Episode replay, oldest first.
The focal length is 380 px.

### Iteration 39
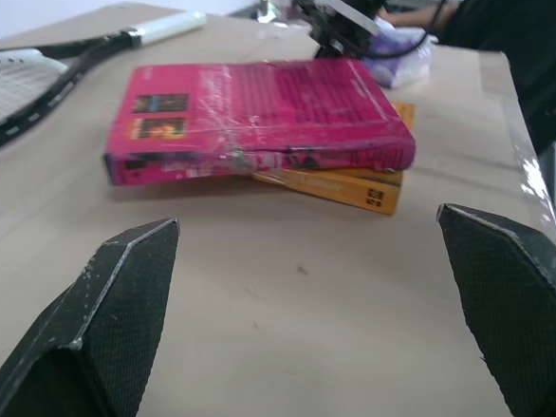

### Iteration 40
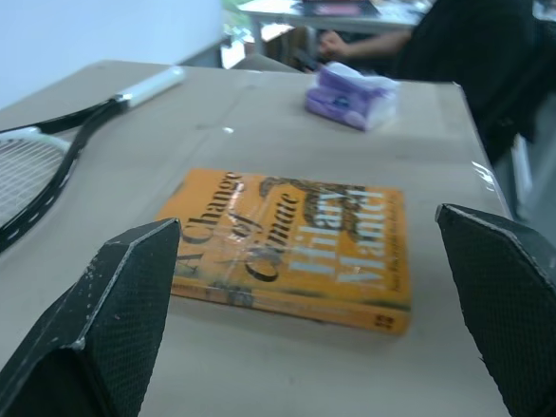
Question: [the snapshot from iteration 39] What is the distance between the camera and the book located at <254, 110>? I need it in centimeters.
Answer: 31.3 cm

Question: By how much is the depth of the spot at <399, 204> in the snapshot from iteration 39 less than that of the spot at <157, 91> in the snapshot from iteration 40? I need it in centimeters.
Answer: 34.4 cm

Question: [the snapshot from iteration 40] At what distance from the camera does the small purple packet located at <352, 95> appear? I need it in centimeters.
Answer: 52.9 cm

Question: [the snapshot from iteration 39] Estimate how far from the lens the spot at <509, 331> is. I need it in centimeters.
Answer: 7.1 cm

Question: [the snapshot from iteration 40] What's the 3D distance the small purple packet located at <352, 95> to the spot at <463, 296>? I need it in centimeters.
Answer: 47.8 cm

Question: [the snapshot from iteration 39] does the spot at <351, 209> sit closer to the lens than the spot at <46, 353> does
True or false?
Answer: false

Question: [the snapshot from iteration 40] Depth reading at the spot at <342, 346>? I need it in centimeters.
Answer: 26.4 cm

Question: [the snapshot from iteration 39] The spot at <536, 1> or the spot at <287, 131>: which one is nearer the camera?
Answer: the spot at <287, 131>

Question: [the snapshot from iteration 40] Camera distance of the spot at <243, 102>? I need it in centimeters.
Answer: 61.8 cm

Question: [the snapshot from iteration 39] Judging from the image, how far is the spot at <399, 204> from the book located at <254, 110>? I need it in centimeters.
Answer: 14.0 cm

